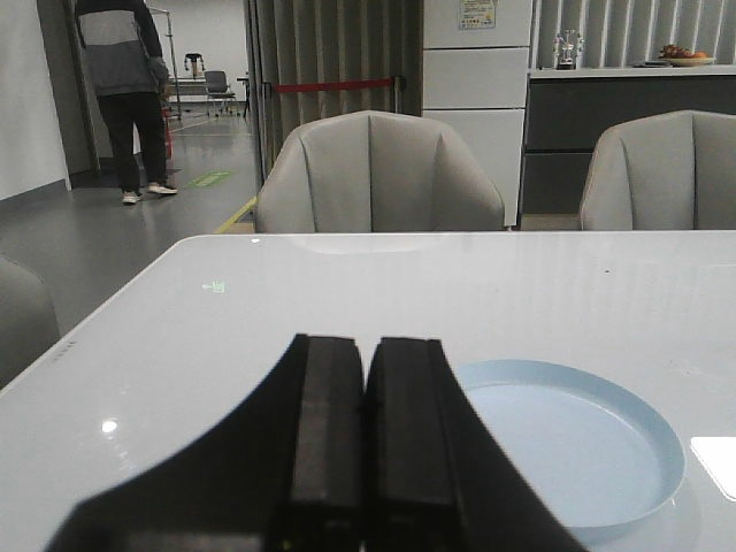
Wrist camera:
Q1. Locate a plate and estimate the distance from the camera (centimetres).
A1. (576, 443), 41.2 cm

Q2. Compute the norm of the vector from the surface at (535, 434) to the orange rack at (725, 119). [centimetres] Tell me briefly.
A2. I can't answer that: there isn't an orange rack in the photo.

